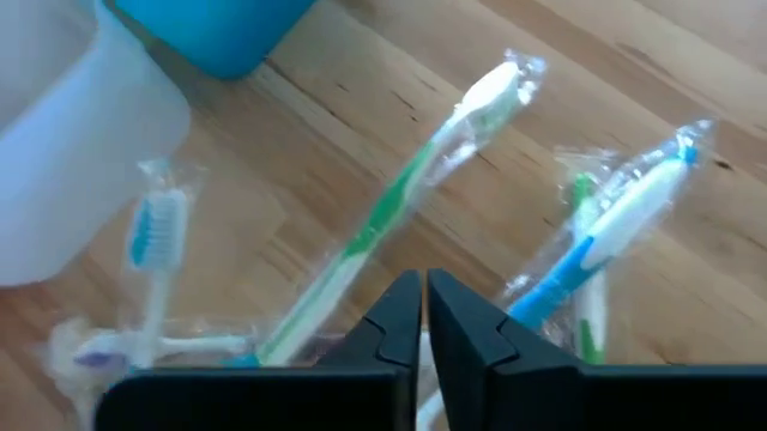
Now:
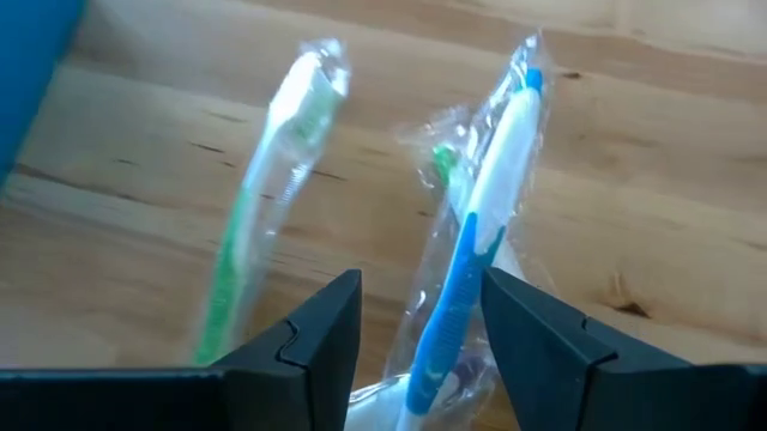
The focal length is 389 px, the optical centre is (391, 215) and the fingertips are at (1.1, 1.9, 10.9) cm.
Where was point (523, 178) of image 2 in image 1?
[645, 228]
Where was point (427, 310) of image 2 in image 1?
[520, 292]
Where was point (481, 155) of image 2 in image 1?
[617, 195]
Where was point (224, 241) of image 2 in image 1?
[398, 177]
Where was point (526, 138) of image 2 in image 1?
[661, 198]
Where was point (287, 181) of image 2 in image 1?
[456, 153]
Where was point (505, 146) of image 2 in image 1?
[641, 197]
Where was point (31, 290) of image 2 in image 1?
[247, 151]
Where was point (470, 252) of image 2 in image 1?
[576, 263]
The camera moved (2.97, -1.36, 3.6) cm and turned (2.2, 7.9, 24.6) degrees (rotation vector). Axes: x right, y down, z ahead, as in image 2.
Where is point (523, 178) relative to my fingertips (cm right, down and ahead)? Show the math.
In image 1: (645, 228)
Lens distortion: small
Corrected for the turn = (645, 228) rotated by (-2.2, -7.9, -24.6) degrees = (562, 153)
Shift in x = 562 - 523 = 39 px
Pixels from centre = 562 - 391 = 171 px
Depth = (focal length * move right - pixels from centre * move ahead) / shift = (389 * 2.97 - 171 * 3.6) / 39 = (1155.33 - 615.6) / 39 = 539.73 / 39 = 13.8 cm
Right of the camera = (x - centre x) * depth / focal length = (523 - 391) * 13.8 / 389 = 4.7 cm
Down from the camera = (y - centre y) * depth / focal length = (178 - 215) * 13.8 / 389 = -1.3 cm
Offset = (right, down, depth) - fingertips = (4.7, -1.3, 13.8) - (1.1, 1.9, 10.9) = (3.6, -3.2, 2.9) cm
If I closed now, would that point be between the fingertips? no
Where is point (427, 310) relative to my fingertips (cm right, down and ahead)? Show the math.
In image 1: (520, 292)
Lens distortion: small
Corrected for the turn = (520, 292) rotated by (-2.2, -7.9, -24.6) degrees = (487, 256)
Shift in x = 487 - 427 = 60 px
Pixels from centre = 487 - 391 = 96 px
Depth = (focal length * move right - pixels from centre * move ahead) / shift = (389 * 2.97 - 96 * 3.6) / 60 = (1155.33 - 345.6) / 60 = 809.73 / 60 = 13.5 cm
Right of the camera = (x - centre x) * depth / focal length = (427 - 391) * 13.5 / 389 = 1.2 cm
Down from the camera = (y - centre y) * depth / focal length = (310 - 215) * 13.5 / 389 = 3.3 cm
Offset = (right, down, depth) - fingertips = (1.2, 3.3, 13.5) - (1.1, 1.9, 10.9) = (0.1, 1.4, 2.6) cm
If I closed now, would that point be between the fingertips? no
